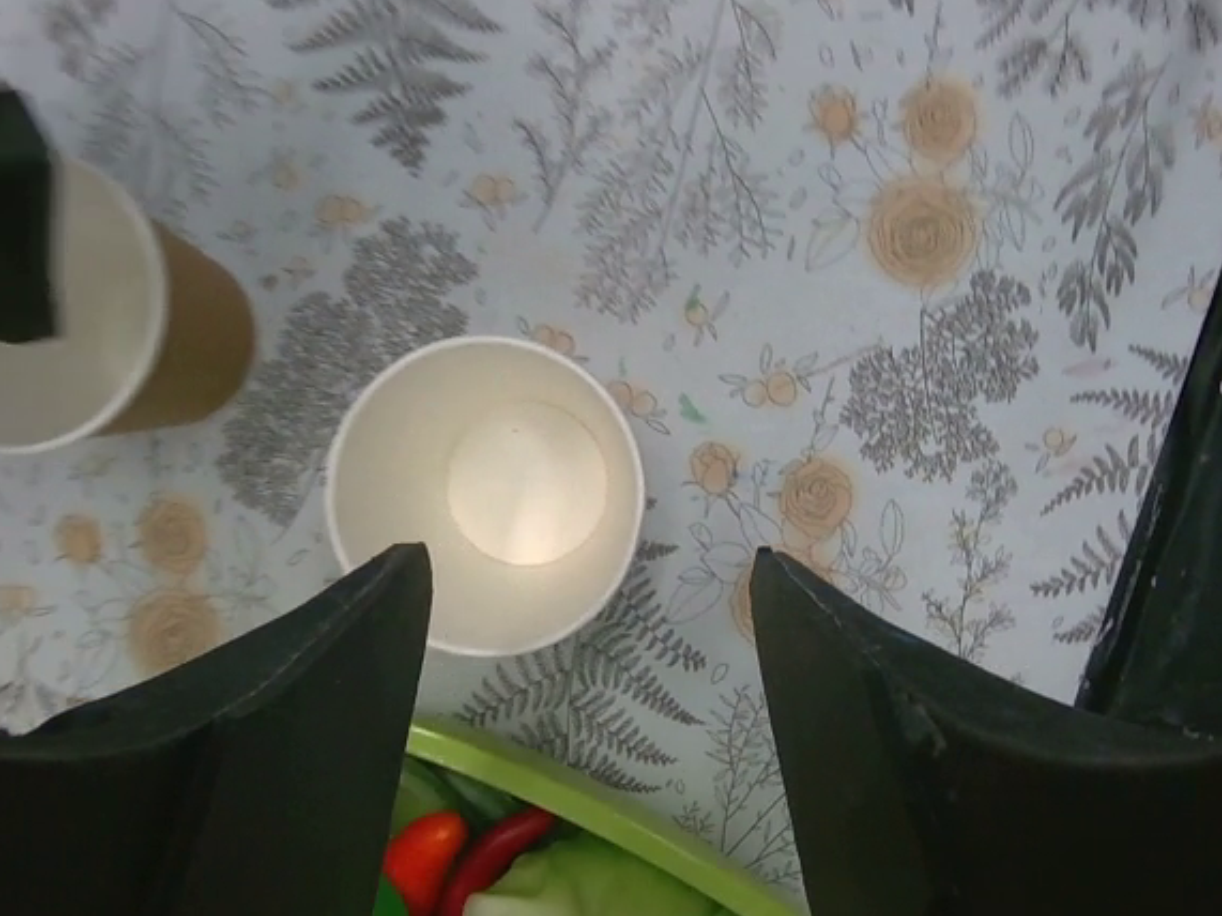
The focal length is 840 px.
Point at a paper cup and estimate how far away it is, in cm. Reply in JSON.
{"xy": [150, 349], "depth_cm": 23.2}
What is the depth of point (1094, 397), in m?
0.308
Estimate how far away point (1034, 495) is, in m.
0.310
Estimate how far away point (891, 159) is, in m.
0.311
